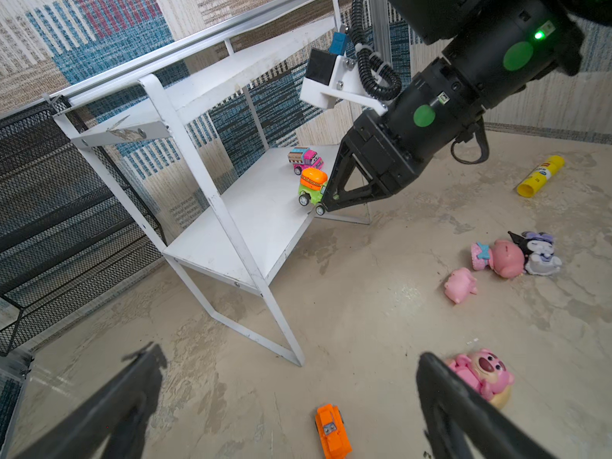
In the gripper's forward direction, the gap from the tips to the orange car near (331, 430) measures 9.2 cm.
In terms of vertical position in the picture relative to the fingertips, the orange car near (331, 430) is further down.
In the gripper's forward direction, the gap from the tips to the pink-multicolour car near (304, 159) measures 33.3 cm.
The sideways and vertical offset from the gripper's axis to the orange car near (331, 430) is 4.9 cm right and 22.7 cm down.
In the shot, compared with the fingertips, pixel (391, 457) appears lower.
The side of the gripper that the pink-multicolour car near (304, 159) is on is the right.
